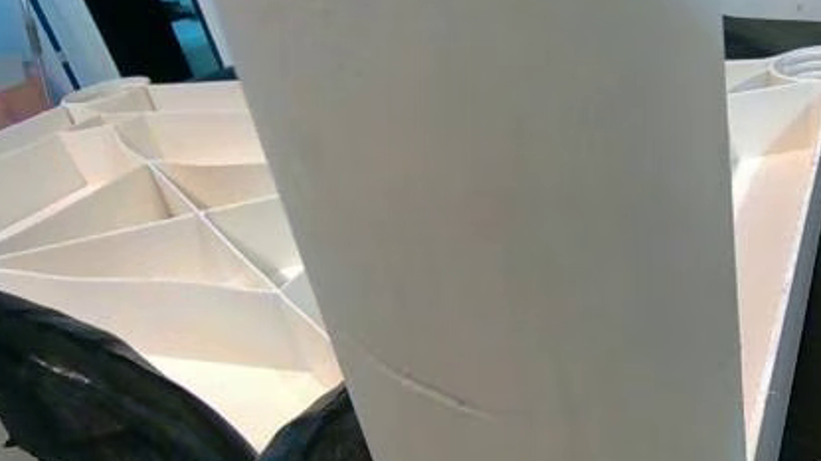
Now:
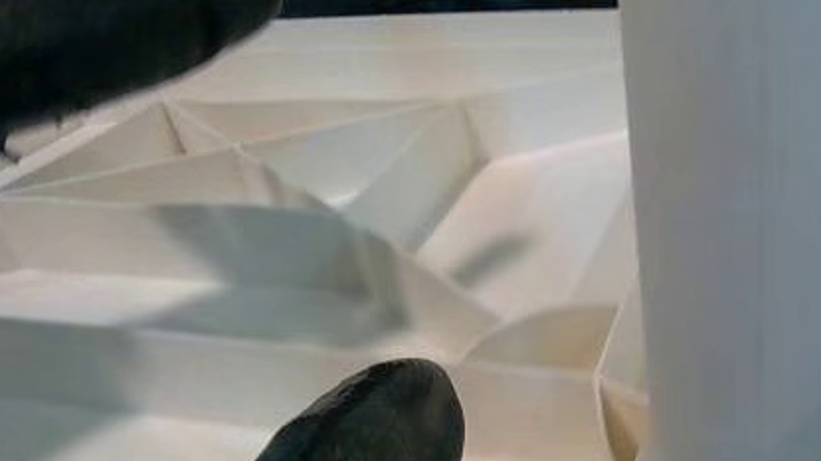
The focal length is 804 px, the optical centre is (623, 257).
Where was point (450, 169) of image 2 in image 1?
hidden
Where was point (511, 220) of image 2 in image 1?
hidden
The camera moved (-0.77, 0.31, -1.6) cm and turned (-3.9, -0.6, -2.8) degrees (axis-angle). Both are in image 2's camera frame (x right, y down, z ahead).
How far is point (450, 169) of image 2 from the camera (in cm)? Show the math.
In image 1: hidden, so can't triangulate
Depth by eye ~ 36.5 cm
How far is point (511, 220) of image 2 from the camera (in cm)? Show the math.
In image 1: hidden, so can't triangulate
Depth by eye ~ 34.4 cm
